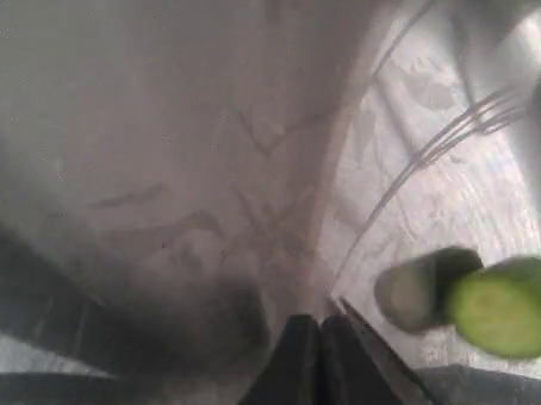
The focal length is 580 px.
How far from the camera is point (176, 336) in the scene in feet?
0.438

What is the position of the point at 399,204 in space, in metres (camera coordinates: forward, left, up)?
(0.161, -0.036, 0.000)

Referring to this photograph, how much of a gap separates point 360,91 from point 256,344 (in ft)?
0.231

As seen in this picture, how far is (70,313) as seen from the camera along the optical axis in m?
0.123

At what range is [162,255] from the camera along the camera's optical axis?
5.17 inches

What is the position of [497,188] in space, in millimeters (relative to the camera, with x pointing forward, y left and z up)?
(178, -70, 4)

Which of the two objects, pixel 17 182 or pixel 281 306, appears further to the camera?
pixel 281 306

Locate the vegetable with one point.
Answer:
(517, 306)

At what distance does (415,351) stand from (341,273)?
3.6 centimetres

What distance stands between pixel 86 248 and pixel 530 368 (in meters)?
0.145

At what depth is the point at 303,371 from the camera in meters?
0.092

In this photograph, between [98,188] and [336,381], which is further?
[98,188]

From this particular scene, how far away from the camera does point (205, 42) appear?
0.133 m

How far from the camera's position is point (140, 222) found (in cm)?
12.9

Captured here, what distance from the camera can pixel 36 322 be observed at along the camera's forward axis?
0.121 meters

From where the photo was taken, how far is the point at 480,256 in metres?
0.175

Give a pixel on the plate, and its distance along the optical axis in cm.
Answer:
[173, 122], 13.2 cm

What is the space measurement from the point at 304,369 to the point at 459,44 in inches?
4.44

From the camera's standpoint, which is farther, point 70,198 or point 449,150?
point 449,150
